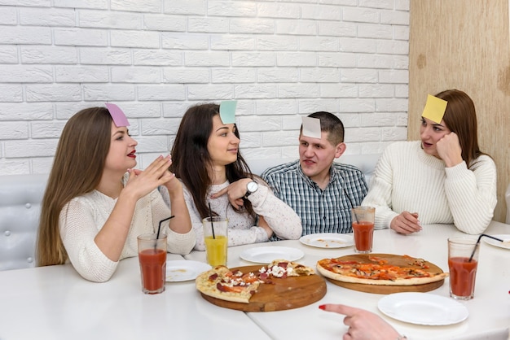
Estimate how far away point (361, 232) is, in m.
1.793
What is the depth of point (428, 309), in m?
1.284
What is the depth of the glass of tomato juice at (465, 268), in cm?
138.1
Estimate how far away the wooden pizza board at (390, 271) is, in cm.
142.7
